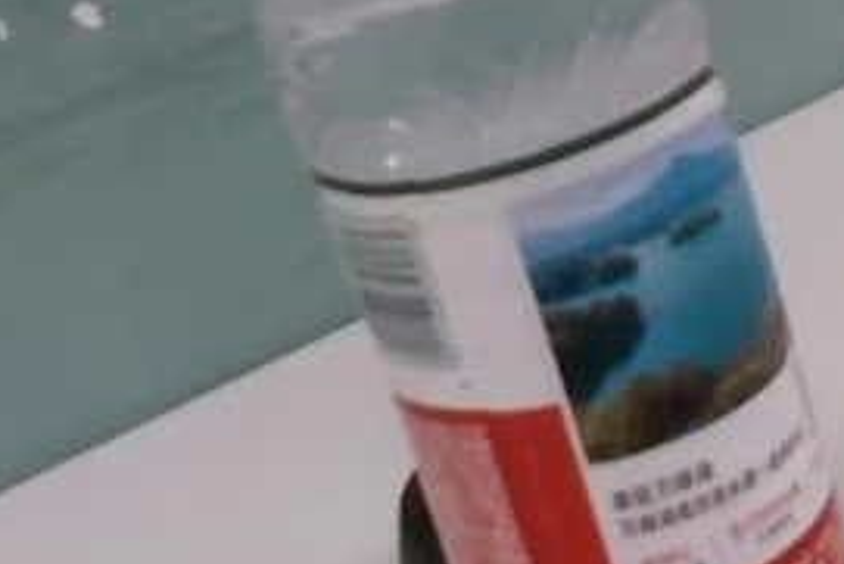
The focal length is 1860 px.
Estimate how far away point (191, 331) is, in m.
0.580
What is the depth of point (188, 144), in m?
0.571
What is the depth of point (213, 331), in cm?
58.3
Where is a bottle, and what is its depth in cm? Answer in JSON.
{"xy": [496, 82], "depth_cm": 25.6}
